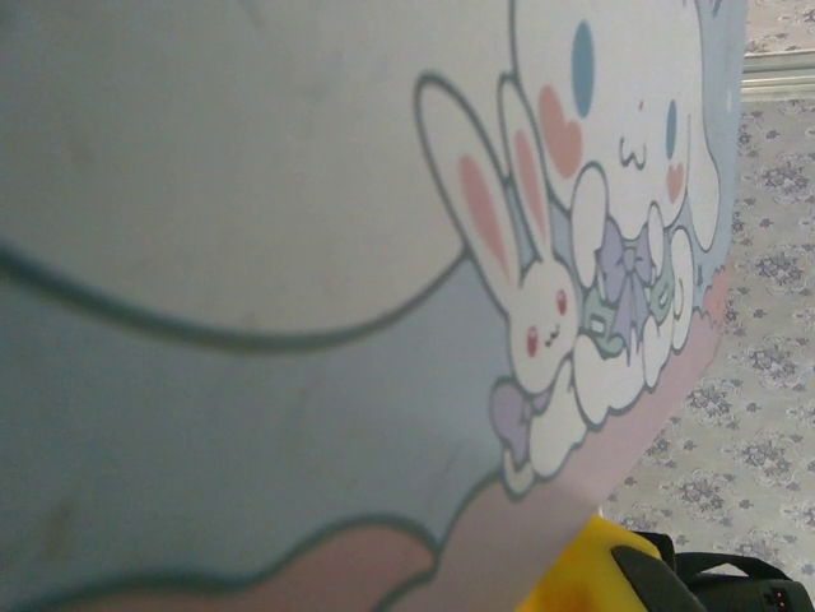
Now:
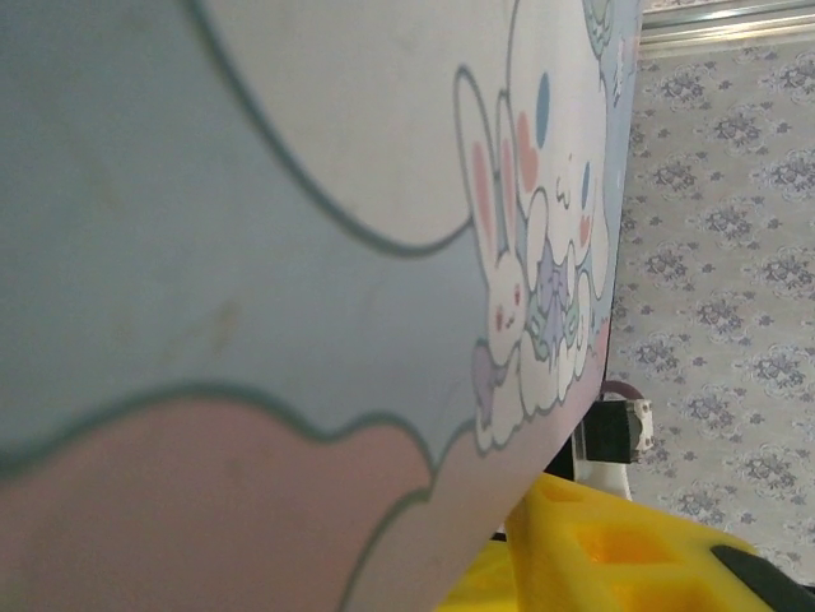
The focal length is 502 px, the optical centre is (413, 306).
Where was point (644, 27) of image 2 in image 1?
hidden
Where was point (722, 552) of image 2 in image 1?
on the gripper
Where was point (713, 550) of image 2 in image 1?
on the gripper
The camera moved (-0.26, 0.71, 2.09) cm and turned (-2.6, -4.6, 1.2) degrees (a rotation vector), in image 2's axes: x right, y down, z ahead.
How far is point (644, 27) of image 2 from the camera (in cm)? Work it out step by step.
Match in image 1: hidden, so can't triangulate
Estimated depth: about 64.3 cm
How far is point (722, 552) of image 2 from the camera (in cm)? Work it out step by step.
Match in image 1: it moves with the camera, so can't triangulate
Estimated depth: about 6.1 cm
